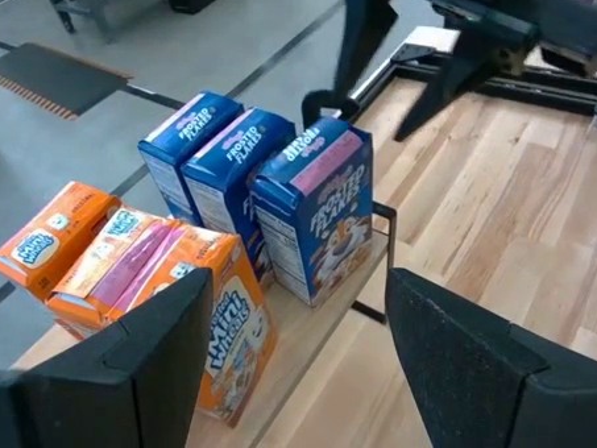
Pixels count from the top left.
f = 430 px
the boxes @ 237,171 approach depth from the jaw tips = 6.1 in.
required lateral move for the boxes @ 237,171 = Left.
